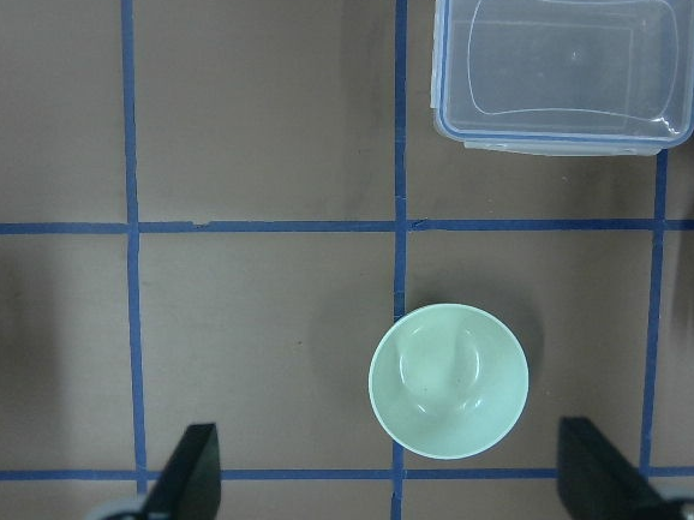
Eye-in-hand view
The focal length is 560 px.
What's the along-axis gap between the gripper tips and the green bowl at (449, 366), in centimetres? The green bowl at (449, 366) is 35.3 centimetres ahead.
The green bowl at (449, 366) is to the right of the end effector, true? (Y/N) Y
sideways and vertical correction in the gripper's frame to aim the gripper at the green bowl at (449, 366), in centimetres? Shift 8.6 centimetres right and 10.8 centimetres down.
